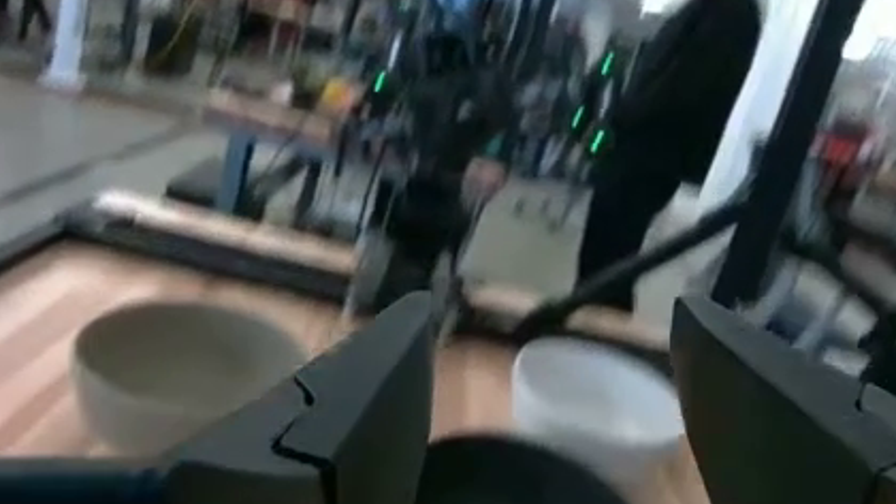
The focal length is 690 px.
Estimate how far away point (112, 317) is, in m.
0.476
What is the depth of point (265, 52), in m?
4.486
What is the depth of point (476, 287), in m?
0.914
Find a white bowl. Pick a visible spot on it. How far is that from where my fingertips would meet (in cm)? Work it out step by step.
Where the fingertips would meet: pixel (568, 330), depth ≈ 11.0 cm
White bowl: pixel (596, 402), depth ≈ 64.0 cm
Forward = object depth − fingertip depth = 64.0 − 11.0 = 53.0 cm
Right of the fingertips ≈ 7.5 cm
Down from the fingertips ≈ 16.0 cm
Distance = √(forward² + right² + down²) = √(53.0² + 7.5² + 16.0²) = 55.9 cm
